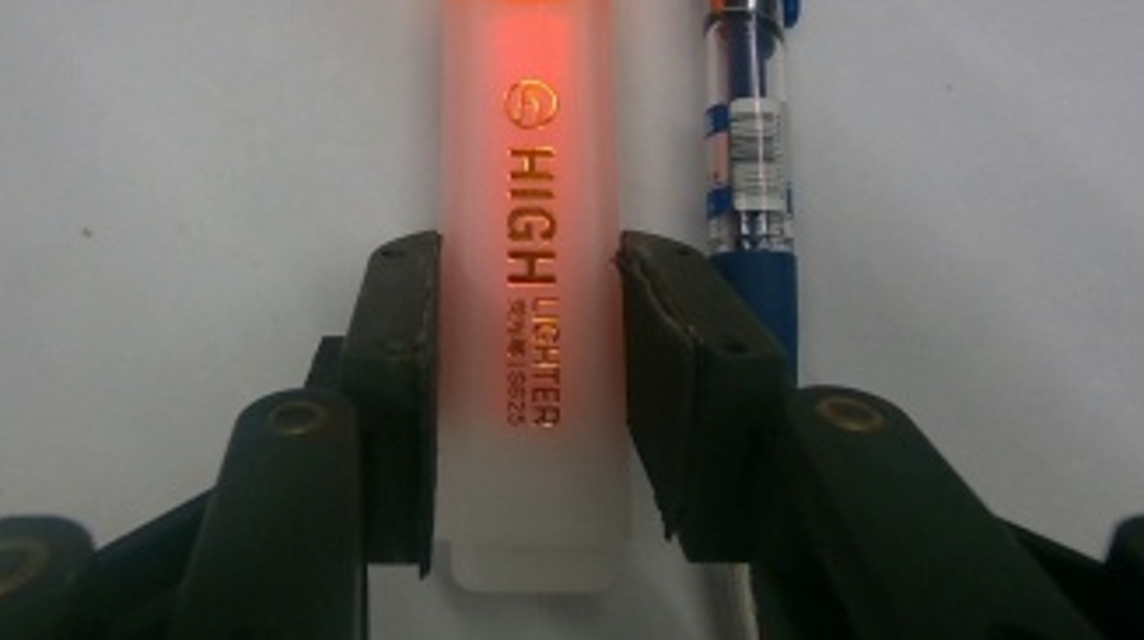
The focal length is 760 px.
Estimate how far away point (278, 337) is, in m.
0.111
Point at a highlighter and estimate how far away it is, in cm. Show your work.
Pixel: (533, 452)
Endpoints: (442, 211), (617, 211)
Apparent size = 617 - 442 = 175 px
Real size ≈ 2.0 cm
Distance from the camera = focal length * real size / apparent size = 760 * 2.0 / 175 = 8.7 cm
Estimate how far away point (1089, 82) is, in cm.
11.5
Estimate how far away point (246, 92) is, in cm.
11.7
